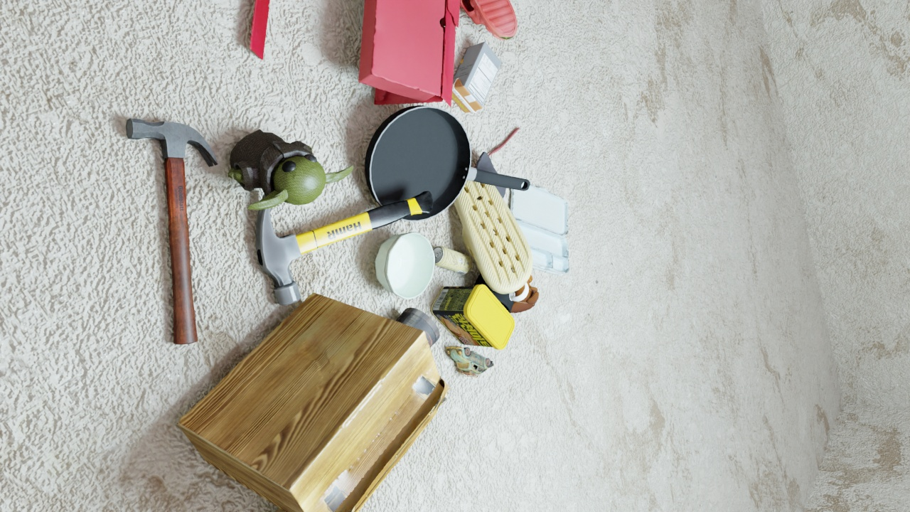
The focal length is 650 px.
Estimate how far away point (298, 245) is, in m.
1.04
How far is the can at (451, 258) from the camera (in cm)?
124.8
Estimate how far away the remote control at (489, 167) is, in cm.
134.2
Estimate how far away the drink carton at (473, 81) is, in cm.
130.0
